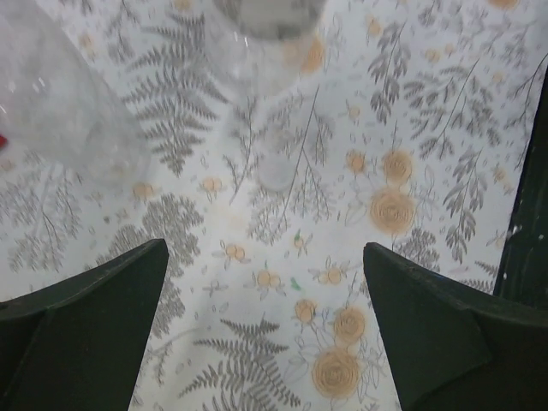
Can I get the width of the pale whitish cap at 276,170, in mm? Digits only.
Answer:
32
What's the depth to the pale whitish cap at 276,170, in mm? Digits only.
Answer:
299
